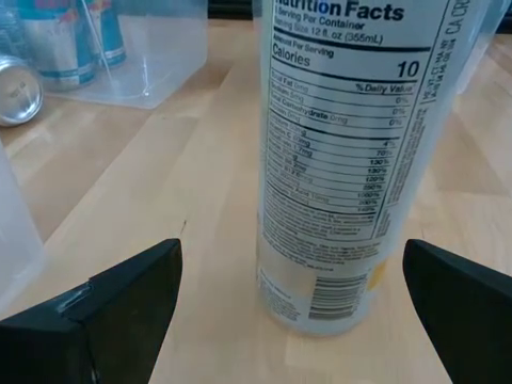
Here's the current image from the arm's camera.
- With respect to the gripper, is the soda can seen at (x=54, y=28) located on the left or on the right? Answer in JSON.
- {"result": "left"}
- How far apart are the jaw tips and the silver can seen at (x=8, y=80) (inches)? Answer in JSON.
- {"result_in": 11.4}
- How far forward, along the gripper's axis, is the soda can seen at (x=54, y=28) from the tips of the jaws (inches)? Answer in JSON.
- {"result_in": 9.4}
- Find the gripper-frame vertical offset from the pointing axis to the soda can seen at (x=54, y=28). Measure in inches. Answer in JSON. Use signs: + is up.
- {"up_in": 3.6}
